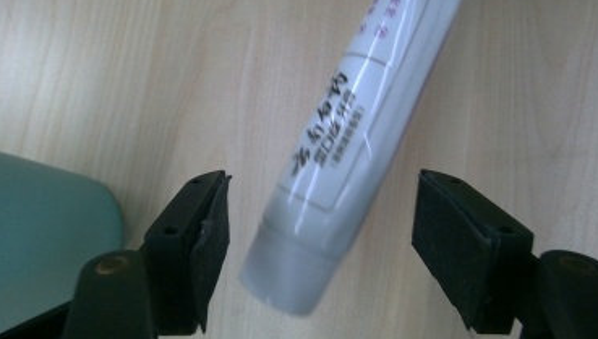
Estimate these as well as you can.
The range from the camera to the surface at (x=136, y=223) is 19.9 cm.
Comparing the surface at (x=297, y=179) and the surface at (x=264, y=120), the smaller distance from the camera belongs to the surface at (x=297, y=179).
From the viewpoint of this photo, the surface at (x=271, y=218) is 11.3 cm away.
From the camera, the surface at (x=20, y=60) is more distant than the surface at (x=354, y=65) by 11.5 cm.
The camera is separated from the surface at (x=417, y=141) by 18.2 cm.
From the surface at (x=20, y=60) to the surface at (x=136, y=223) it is 14.0 cm.
